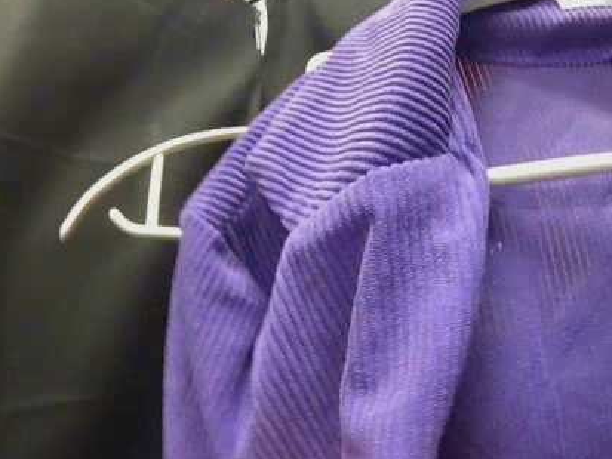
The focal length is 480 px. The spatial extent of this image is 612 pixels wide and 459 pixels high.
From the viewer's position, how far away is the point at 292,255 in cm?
13.5

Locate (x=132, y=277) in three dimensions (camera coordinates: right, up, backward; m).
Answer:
(-0.268, -0.078, -0.690)

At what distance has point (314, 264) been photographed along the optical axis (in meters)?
0.132

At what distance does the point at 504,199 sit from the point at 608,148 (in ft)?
0.153

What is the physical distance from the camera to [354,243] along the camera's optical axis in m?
0.128

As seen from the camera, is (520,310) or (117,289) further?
(117,289)

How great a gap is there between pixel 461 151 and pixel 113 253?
0.638 meters

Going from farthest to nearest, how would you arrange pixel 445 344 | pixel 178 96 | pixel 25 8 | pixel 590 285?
pixel 178 96
pixel 25 8
pixel 590 285
pixel 445 344

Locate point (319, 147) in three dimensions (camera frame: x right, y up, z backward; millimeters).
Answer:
(4, 30, -150)

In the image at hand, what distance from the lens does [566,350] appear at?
0.469 ft

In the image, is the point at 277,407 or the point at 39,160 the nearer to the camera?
the point at 277,407

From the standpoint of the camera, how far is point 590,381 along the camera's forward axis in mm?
136

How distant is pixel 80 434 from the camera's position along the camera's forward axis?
525mm

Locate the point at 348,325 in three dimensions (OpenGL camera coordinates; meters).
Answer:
(0.012, -0.030, -0.129)

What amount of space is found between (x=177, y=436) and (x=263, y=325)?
0.230ft

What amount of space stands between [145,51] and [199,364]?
0.868m

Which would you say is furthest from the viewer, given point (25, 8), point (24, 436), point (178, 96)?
point (178, 96)

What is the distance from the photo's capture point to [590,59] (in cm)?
15.8

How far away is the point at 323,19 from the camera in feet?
3.383

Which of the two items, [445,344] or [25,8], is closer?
[445,344]

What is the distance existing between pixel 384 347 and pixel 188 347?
0.253 ft

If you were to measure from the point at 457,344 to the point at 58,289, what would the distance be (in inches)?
23.69

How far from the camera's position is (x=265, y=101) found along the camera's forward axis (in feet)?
3.553
